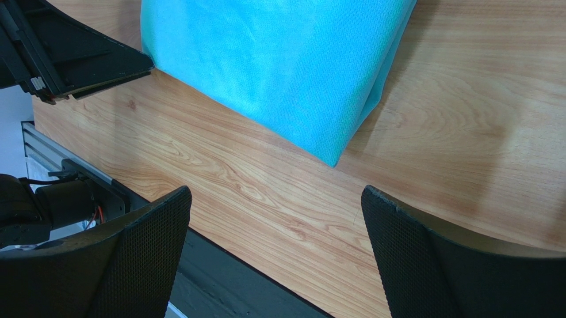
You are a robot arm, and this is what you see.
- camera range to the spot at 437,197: 17 cm
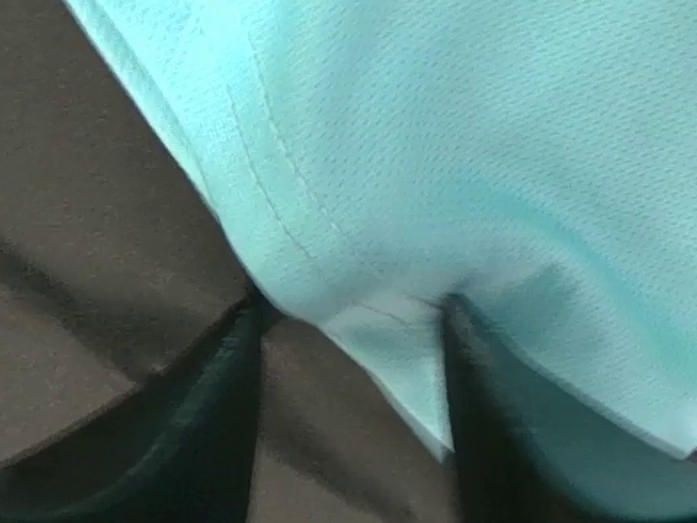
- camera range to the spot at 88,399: 16 cm
